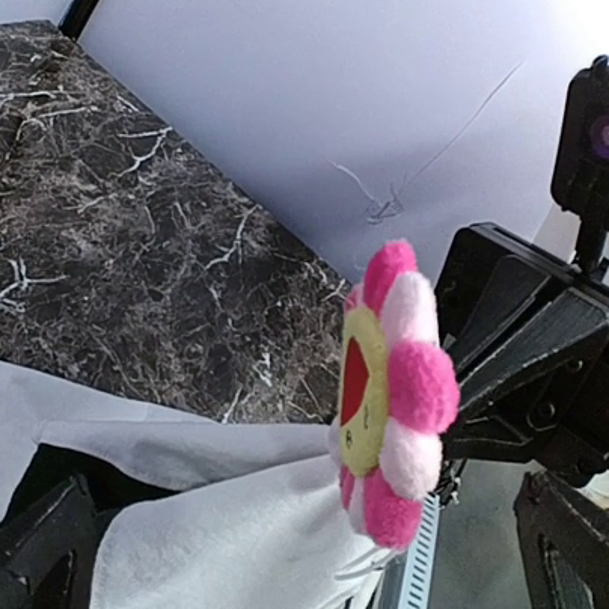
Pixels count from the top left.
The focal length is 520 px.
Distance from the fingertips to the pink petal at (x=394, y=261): 56 millimetres.
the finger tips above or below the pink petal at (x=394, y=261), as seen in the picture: Below.
